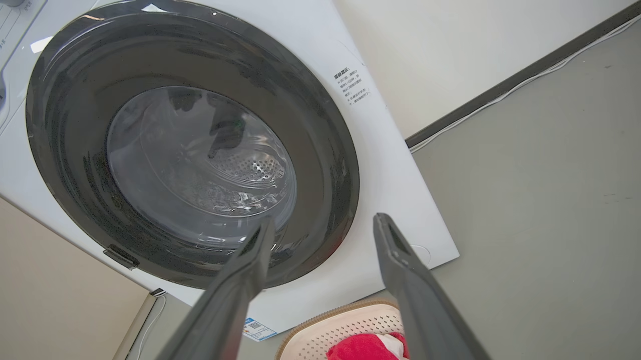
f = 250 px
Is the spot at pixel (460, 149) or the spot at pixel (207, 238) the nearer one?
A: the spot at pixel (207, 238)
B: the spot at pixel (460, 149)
A: the spot at pixel (207, 238)

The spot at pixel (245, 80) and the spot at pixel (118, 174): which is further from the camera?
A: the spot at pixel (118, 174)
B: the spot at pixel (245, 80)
A: the spot at pixel (118, 174)

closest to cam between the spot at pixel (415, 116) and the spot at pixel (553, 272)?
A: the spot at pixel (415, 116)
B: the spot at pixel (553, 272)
B: the spot at pixel (553, 272)

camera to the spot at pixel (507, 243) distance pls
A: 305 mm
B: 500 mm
B: 500 mm

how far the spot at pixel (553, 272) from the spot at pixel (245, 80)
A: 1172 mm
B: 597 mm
B: 597 mm

